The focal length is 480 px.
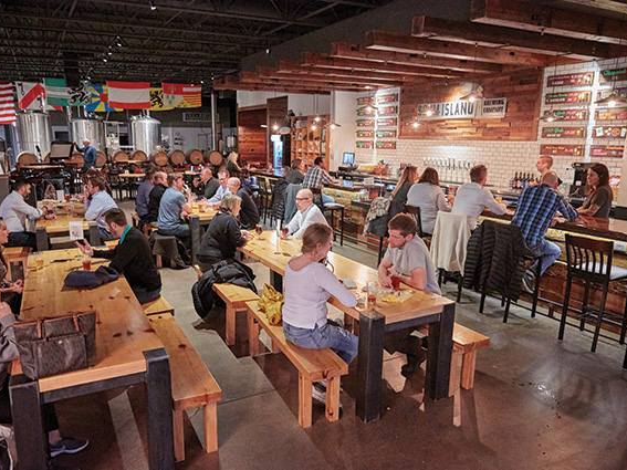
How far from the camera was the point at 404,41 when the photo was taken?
702 centimetres

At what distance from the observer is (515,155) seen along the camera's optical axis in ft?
31.0

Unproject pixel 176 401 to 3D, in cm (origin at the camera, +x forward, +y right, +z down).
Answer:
(271, -79, 96)

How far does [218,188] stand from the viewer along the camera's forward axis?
8.52m

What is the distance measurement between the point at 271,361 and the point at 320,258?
1424 mm

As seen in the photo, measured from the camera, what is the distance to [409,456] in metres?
3.00

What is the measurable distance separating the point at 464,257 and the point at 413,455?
300 cm

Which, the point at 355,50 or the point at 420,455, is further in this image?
the point at 355,50

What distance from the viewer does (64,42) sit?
39.5 feet

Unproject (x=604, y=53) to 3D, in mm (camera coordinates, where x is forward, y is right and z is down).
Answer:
(7688, 4627, -2887)

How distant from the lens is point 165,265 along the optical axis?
7303 millimetres

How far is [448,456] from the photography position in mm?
3007

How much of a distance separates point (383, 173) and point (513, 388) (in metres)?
8.82

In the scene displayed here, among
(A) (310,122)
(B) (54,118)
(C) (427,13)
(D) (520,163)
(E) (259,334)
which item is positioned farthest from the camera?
(B) (54,118)

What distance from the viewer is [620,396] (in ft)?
12.2

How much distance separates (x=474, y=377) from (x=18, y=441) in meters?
3.28

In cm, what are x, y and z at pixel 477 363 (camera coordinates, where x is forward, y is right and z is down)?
(426, 145, 114)

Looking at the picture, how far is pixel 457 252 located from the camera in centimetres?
567

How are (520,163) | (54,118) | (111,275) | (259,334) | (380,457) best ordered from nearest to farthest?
1. (380,457)
2. (111,275)
3. (259,334)
4. (520,163)
5. (54,118)

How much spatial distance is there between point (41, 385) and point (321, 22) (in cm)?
882

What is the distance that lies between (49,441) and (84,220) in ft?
13.6

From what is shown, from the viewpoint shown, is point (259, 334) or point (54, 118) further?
point (54, 118)

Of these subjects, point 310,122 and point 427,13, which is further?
point 310,122
